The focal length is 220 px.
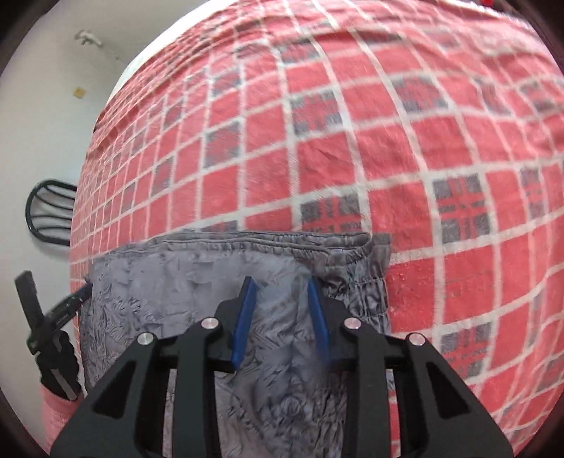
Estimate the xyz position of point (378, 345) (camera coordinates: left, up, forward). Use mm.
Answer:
(-34, -41, 64)

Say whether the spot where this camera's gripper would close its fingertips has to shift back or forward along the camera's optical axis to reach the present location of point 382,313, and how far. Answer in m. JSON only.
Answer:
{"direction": "back", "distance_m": 0.022}

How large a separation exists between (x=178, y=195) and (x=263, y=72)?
0.174 metres

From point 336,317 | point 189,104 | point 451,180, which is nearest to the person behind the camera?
point 336,317

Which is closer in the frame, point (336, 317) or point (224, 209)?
point (336, 317)

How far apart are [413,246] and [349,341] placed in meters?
0.086

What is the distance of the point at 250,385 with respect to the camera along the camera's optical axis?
0.125 m

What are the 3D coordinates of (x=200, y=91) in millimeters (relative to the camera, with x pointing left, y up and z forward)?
(118, 199, 246)

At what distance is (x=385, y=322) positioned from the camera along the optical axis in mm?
105

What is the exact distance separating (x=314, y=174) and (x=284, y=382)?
15.1 centimetres

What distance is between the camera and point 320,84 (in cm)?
17.2

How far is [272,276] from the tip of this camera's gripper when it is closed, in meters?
0.013

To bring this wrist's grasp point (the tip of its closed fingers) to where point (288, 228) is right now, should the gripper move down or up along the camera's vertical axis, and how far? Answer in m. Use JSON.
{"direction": "up", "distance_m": 0.038}

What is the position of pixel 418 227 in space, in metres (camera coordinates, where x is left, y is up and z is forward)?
(-0.090, 0.002, 0.124)

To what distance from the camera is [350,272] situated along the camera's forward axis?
0.118 m

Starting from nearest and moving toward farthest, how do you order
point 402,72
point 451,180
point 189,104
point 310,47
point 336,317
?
point 336,317
point 451,180
point 402,72
point 310,47
point 189,104

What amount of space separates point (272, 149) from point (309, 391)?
189 mm

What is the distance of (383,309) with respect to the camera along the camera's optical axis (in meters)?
0.107

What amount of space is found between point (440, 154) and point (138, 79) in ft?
2.526

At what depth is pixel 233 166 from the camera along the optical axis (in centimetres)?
19.3

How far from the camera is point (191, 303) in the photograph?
0.156m

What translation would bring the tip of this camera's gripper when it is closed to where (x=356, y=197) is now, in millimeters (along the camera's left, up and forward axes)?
(-51, 60, 15)

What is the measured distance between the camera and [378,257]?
0.116m

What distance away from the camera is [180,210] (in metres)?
0.213

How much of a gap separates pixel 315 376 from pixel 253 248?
97 millimetres

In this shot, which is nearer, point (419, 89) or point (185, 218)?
point (419, 89)

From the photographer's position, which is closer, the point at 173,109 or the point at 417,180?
the point at 417,180
